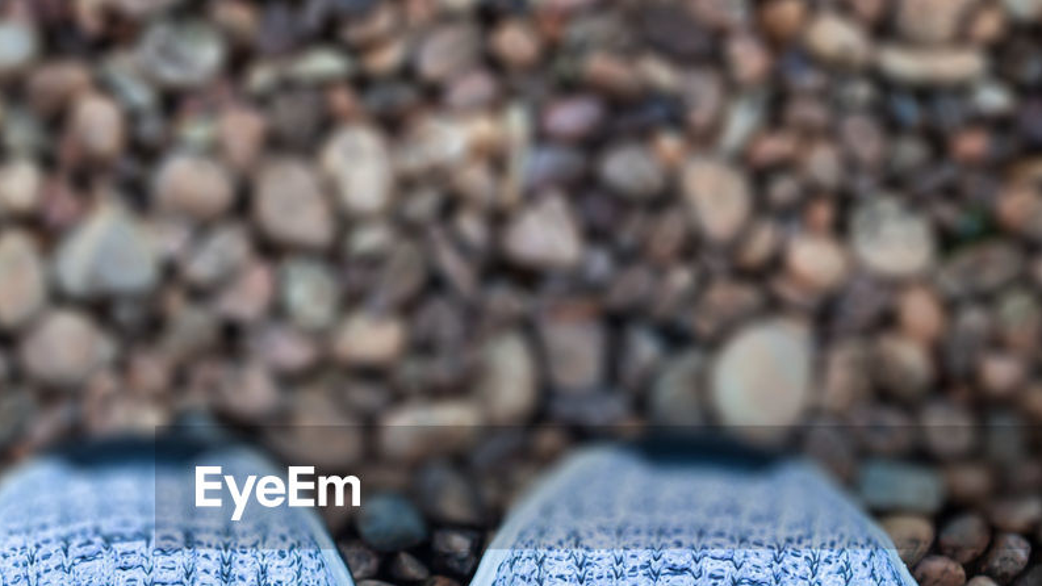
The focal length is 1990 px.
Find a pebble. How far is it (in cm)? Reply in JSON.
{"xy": [107, 256], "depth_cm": 41.1}
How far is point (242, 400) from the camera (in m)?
0.410
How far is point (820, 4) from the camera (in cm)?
41.5
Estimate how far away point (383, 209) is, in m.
0.411
